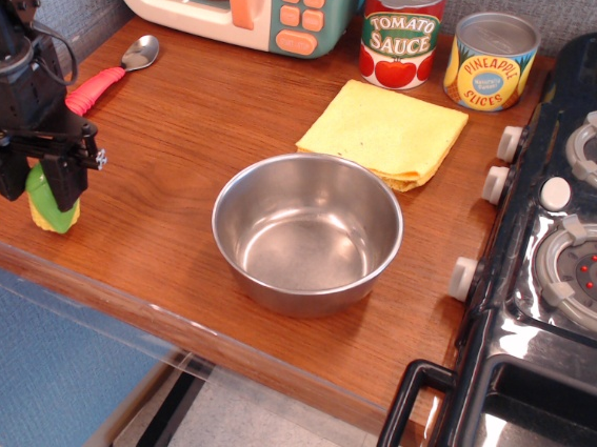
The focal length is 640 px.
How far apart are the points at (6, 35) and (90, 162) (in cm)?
8.7
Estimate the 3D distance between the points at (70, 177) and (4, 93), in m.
0.063
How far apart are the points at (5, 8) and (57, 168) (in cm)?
9.7
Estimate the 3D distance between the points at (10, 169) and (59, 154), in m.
0.059
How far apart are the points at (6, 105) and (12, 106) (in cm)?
0.4
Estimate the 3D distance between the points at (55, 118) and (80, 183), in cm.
5.5
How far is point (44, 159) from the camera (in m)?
0.387
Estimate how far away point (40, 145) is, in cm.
39.7
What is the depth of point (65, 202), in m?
0.411
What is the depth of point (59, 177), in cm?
39.3
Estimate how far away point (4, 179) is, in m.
0.419
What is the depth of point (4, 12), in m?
0.339
